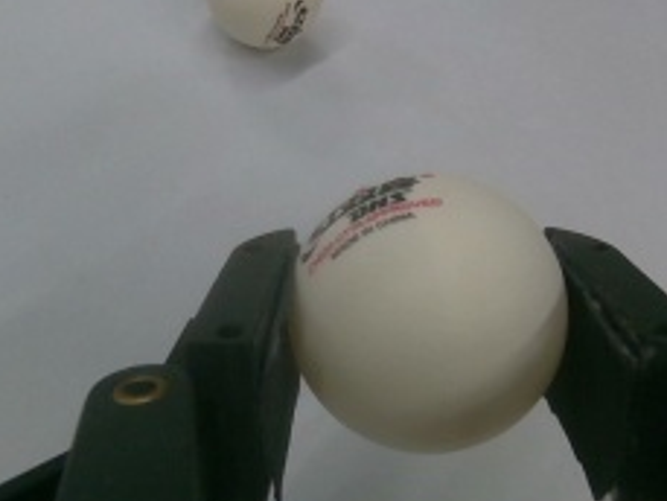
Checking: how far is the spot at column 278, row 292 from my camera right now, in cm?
8.6 centimeters
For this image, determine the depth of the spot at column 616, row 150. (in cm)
23.5 centimeters
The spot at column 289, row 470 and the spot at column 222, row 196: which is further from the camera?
the spot at column 222, row 196
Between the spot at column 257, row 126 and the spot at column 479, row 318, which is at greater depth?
the spot at column 257, row 126
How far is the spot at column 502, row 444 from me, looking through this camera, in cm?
16.9 centimeters
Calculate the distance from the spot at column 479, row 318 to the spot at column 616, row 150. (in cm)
19.7 centimeters
